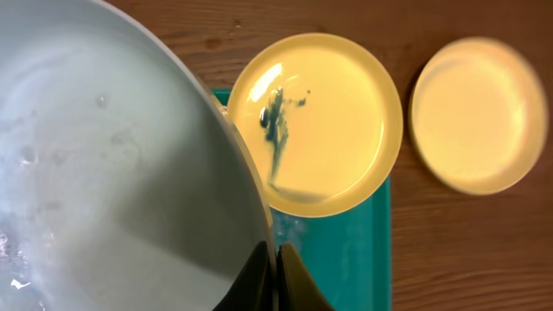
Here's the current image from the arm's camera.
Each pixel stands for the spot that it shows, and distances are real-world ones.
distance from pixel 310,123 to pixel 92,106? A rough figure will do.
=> 22cm
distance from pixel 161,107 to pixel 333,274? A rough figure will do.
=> 27cm
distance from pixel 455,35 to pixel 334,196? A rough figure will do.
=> 26cm
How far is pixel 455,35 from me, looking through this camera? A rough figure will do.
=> 35cm
